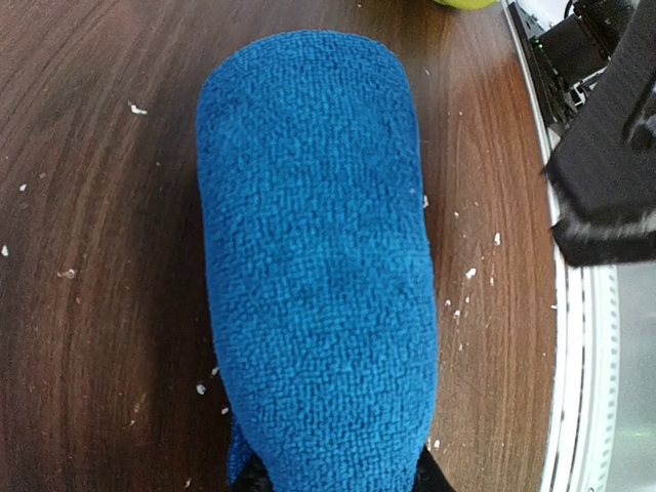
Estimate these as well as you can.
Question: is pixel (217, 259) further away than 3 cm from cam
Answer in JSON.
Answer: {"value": true}

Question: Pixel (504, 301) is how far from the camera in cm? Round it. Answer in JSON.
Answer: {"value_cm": 17}

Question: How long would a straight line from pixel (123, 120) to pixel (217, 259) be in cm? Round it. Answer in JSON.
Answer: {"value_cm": 8}

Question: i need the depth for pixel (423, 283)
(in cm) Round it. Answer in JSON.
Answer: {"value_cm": 7}

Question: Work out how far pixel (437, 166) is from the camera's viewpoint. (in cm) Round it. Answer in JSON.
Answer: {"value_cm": 16}

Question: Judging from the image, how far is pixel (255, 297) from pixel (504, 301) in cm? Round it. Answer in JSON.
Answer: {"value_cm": 15}

